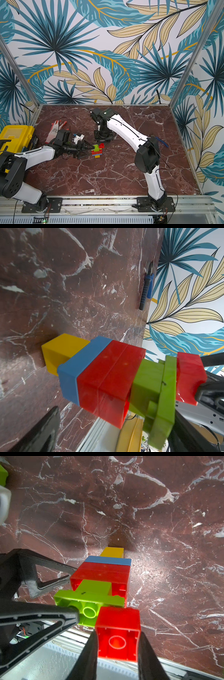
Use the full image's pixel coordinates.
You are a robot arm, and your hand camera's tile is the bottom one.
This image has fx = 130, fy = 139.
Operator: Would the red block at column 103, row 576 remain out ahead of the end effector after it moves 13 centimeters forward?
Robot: No.
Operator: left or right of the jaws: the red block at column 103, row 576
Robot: left
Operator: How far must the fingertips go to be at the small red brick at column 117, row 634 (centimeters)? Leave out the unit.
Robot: 0.4
